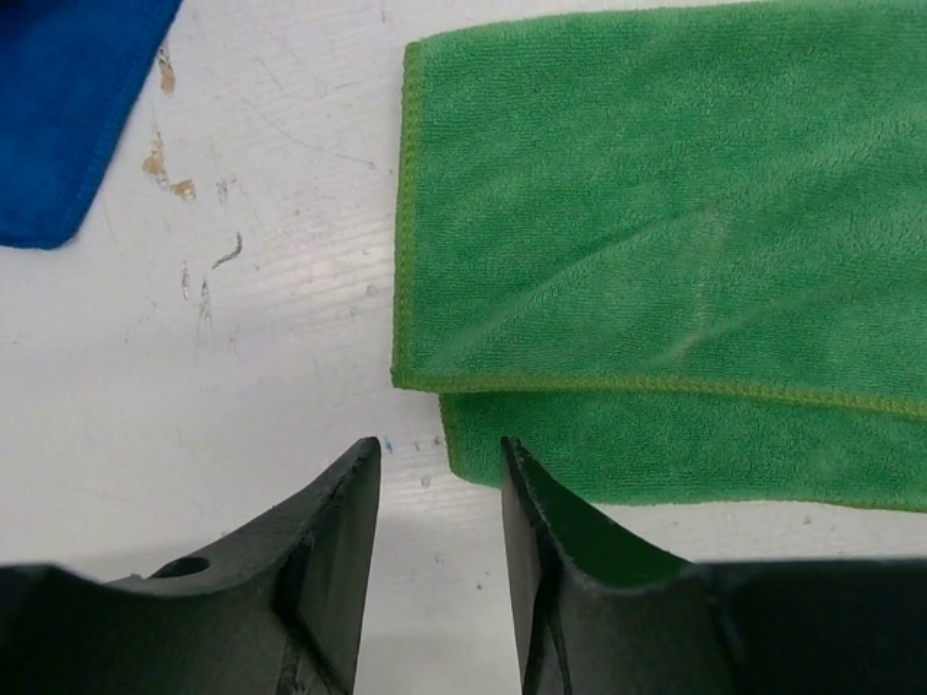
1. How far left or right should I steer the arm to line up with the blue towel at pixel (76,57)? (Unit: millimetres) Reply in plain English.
Centering the tool tip on the blue towel at pixel (76,57) calls for a sideways translation of 130 mm to the left.
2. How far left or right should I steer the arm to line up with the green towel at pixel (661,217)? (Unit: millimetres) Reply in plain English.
Centering the tool tip on the green towel at pixel (661,217) calls for a sideways translation of 70 mm to the right.
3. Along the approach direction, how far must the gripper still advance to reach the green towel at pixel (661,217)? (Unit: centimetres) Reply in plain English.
The green towel at pixel (661,217) lies ahead of the gripper tips, along the gripper axis, by 7.3 cm.
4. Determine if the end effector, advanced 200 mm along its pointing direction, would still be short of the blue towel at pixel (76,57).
nope
